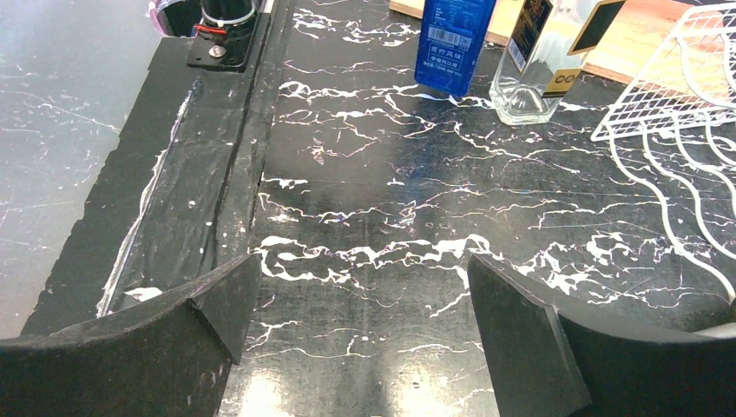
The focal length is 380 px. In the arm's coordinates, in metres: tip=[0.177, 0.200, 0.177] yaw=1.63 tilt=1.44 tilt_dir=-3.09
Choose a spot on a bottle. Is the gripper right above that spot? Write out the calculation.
Bottle: pixel (561, 29)
Where the gripper would land: (349, 353)
Gap right in the picture ≈ 0.176 m
Gap up in the picture ≈ 0.244 m
Picture right, in the arm's axes = (cos(yaw), sin(yaw)) = (cos(1.63), sin(1.63)) = (-0.059, 0.998)
Picture up, in the arm's axes = (-sin(yaw), cos(yaw)) = (-0.998, -0.059)
Move = gap right × picture right + gap up × picture up = 0.176 × (-0.059, 0.998) + 0.244 × (-0.998, -0.059) = (-0.254, 0.161) m
Target = tip + move = (0.177, 0.200) + (-0.254, 0.161) = (-0.077, 0.361) m
Length of the move = √((-0.254)² + 0.161²) = 0.301 m
Lined up (within 0.02 m)? 0.301 ≥ 0.02, so no
